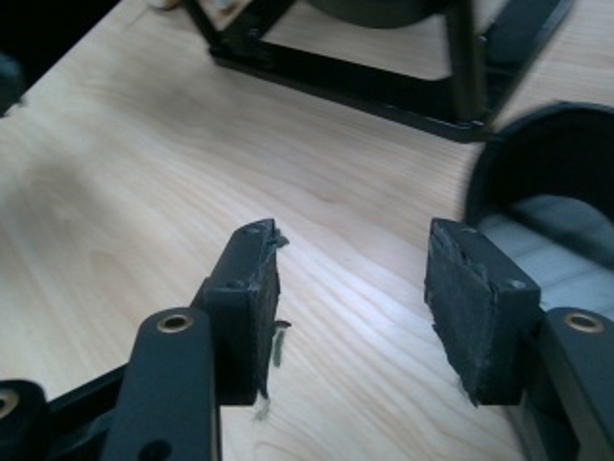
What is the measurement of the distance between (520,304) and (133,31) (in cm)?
53.9

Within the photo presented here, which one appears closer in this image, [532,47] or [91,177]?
[532,47]

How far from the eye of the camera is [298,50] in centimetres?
32.9

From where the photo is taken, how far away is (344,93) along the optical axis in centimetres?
28.7

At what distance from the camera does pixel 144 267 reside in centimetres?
29.4

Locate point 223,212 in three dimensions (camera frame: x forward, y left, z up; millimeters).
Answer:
(291, 57, 13)

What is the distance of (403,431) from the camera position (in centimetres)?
18.3

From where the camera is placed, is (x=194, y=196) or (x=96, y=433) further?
(x=194, y=196)

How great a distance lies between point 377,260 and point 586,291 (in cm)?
9.9

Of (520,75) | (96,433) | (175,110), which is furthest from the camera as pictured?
(175,110)

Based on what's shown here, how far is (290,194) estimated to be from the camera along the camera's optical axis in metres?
0.275

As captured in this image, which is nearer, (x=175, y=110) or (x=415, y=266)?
(x=415, y=266)

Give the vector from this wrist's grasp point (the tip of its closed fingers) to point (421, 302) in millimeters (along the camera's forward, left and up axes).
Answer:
(96, -45, -30)

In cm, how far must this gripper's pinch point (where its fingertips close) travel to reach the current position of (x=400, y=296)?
11.1

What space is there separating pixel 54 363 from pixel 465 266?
29.8cm

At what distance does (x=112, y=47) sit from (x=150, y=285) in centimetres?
34.5

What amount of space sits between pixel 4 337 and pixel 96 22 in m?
0.439

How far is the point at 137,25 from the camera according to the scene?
491 millimetres

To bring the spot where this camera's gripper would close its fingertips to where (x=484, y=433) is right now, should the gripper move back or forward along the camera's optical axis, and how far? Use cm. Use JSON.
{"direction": "forward", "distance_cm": 5.9}

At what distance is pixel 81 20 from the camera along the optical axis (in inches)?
22.61

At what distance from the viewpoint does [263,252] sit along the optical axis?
0.084 metres

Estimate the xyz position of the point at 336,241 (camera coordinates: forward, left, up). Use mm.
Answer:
(244, -18, -6)

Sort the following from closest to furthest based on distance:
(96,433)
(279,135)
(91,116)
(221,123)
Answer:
(96,433) → (279,135) → (221,123) → (91,116)

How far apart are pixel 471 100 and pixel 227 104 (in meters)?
0.204

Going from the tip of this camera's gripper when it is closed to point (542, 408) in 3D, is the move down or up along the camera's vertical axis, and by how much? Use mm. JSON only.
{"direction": "down", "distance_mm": 23}

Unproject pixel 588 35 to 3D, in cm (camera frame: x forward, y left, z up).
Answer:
(24.5, -17.0, 11.8)

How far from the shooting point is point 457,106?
22.9cm
